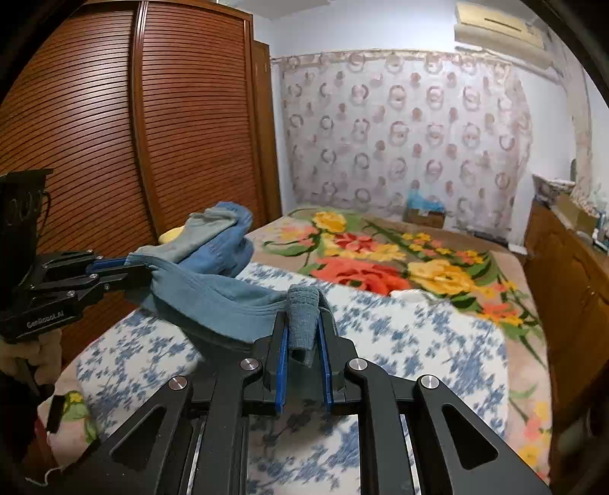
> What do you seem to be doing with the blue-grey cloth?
Handling or folding it on the bed
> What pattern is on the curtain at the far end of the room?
Rows of ring shapes
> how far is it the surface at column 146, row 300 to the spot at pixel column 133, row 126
Close to 88 centimetres.
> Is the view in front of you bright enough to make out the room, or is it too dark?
It is bright enough to make out the room clearly.
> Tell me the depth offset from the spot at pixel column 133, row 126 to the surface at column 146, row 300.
-47 centimetres, approximately.
